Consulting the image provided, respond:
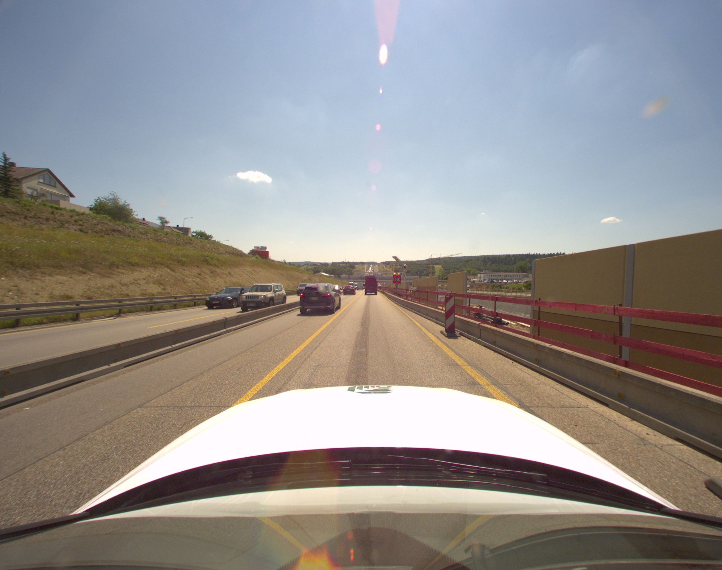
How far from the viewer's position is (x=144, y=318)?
522 inches

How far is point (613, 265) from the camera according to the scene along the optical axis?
905cm

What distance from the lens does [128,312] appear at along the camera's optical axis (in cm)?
1470

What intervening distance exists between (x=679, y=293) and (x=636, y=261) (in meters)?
1.51

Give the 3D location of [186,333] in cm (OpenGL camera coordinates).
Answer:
(-461, -128, -694)

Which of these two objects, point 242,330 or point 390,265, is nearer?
point 242,330

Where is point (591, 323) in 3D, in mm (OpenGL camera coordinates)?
(8271, -1452, -9927)

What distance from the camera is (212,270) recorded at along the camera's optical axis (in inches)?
1428

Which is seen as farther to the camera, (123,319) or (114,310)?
(114,310)

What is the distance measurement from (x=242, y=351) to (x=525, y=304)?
7.05 metres

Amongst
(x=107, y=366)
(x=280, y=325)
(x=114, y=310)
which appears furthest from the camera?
(x=114, y=310)

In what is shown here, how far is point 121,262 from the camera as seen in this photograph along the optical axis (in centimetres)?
2239

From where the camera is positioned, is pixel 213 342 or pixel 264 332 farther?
pixel 264 332

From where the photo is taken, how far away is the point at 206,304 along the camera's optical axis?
21323 mm

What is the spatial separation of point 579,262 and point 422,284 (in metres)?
32.6

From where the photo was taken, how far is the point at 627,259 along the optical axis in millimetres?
8539

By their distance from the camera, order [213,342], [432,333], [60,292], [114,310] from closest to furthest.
[213,342], [432,333], [114,310], [60,292]

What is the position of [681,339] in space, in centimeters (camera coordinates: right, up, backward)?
(821, -146, -703)

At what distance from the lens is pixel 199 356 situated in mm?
5882

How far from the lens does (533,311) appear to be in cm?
1346

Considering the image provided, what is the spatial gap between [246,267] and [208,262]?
1316 centimetres

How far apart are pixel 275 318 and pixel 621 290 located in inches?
515

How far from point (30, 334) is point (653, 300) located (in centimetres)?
1943
